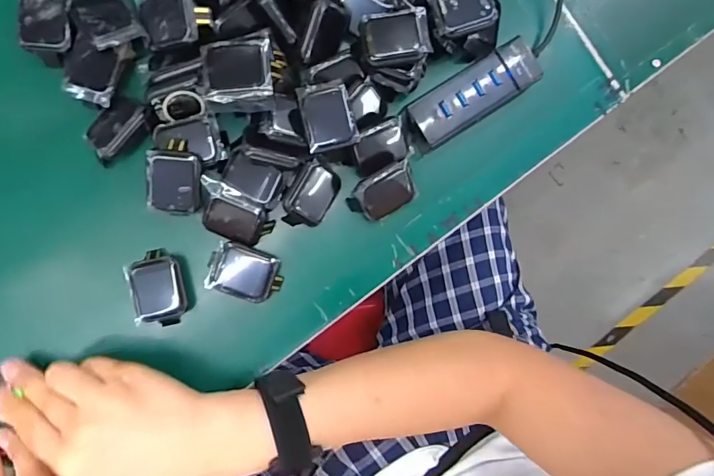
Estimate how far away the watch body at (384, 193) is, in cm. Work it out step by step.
Endpoints: (348, 207), (411, 174)
True size ≈ 5.2 cm
Size in pixels = √((411 - 348)² + (207 - 174)²) = 71 px
Focal length ≈ 460 px
Depth = focal length · true size / size in pixels = 460 · 5.2 / 71 = 33.7 cm
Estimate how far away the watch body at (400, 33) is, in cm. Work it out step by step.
Endpoints: (361, 44), (428, 33)
True size ≈ 4.7 cm
Size in pixels = √((428 - 361)² + (44 - 33)²) = 68 px
Depth = focal length · true size / size in pixels = 460 · 4.7 / 68 = 31.8 cm
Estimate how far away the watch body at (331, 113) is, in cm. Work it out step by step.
Endpoints: (318, 84), (335, 149)
True size ≈ 4.7 cm
Size in pixels = √((335 - 318)² + (149 - 84)²) = 67 px
Depth = focal length · true size / size in pixels = 460 · 4.7 / 67 = 32.3 cm
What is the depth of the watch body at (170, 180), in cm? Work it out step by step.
Endpoints: (174, 138), (174, 213)
True size ≈ 5.2 cm
Size in pixels = 213 - 138 = 75 px
Depth = focal length · true size / size in pixels = 460 · 5.2 / 75 = 31.9 cm
